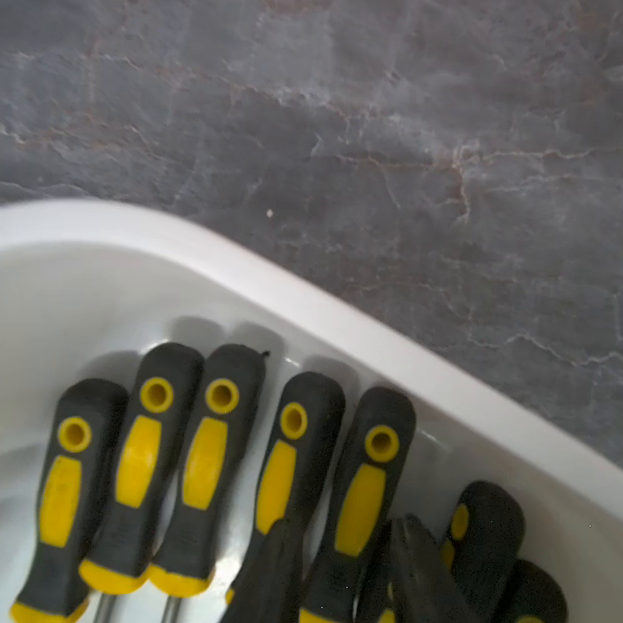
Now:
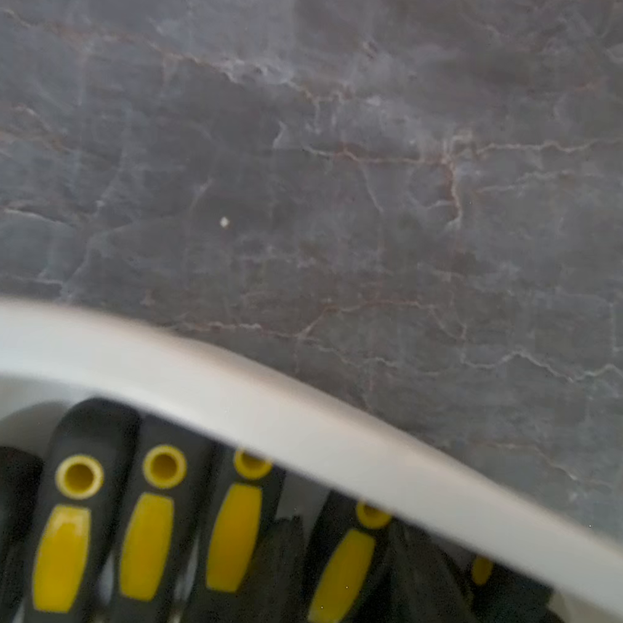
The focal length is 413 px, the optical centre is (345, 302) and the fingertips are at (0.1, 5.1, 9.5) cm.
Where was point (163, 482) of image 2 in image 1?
[220, 408]
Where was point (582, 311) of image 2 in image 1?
[585, 300]
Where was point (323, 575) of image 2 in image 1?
[343, 506]
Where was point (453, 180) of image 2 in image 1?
[462, 182]
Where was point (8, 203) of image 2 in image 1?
[112, 196]
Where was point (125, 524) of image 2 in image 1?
[188, 443]
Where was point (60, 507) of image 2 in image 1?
[140, 418]
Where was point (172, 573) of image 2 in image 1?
[223, 489]
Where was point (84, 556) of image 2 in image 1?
[154, 462]
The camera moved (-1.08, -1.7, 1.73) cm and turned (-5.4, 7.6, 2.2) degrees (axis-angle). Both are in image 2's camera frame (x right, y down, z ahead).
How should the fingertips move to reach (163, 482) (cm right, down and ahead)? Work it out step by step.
In image 1: (220, 408)
Lens distortion: small
Corrected for the turn = (220, 408) rotated by (5.4, -7.6, -2.2) degrees = (164, 377)
Shift in y = 377 - 482 = -105 px
Pixels from centre = 377 - 302 = 75 px
Depth = (focal length · move down - pixels from centre · move ahead) / shift = (413 · (-1.7) - 75 · 1.73) / (-105) = (-702.1 - 129.75) / (-105) = -831.85 / (-105) = 7.9 cm
Right of the camera ≈ -3.5 cm
Down from the camera ≈ 3.2 cm
Offset = (right, down, depth) - fingertips = (-3.5, 3.2, 7.9) - (0.1, 5.1, 9.5) = (-3.6, -1.9, -1.6) cm
If I closed now, would that point be between the fingertips? no
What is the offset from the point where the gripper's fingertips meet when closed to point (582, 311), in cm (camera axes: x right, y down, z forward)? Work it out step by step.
In image 1: (585, 300)
Lens distortion: small
Corrected for the turn = (585, 300) rotated by (5.4, -7.6, -2.2) degrees = (517, 255)
Shift in x = 517 - 582 = -65 px
Pixels from centre = 517 - 345 = 172 px
Depth = (focal length · move right - pixels from centre · move ahead) / shift = (413 · (-1.08) - 172 · 1.73) / (-65) = (-446.04 - 297.56) / (-65) = -743.6 / (-65) = 11.4 cm
Right of the camera = (x - centre x) · depth / focal length = (582 - 345) · 11.4 / 413 = 6.5 cm
Down from the camera = (y - centre y) · depth / focal length = (311 - 302) · 11.4 / 413 = 0.2 cm
Offset = (right, down, depth) - fingertips = (6.5, 0.2, 11.4) - (0.1, 5.1, 9.5) = (6.4, -4.9, 1.9) cm
If I closed now, would that point be between the fingertips? no
